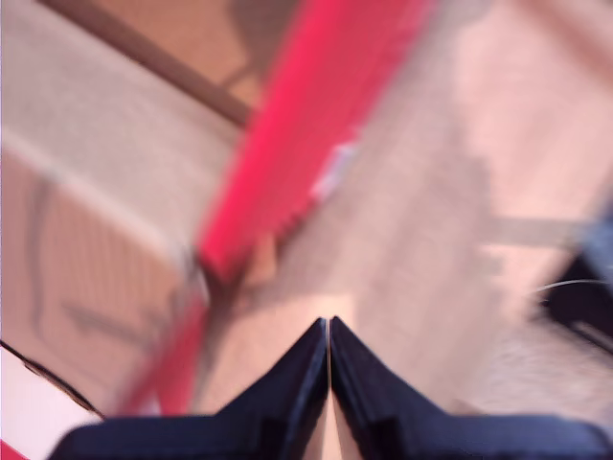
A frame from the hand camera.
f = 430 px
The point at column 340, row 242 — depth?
Approximately 19.6 cm.
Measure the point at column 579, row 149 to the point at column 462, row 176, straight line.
Roughly 4.3 cm.
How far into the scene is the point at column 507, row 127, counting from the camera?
The camera is 16.9 cm from the point at column 507, row 127.
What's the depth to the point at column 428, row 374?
I'd say 19.9 cm.
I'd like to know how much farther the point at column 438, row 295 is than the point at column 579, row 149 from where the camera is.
Around 2.5 cm, I think.
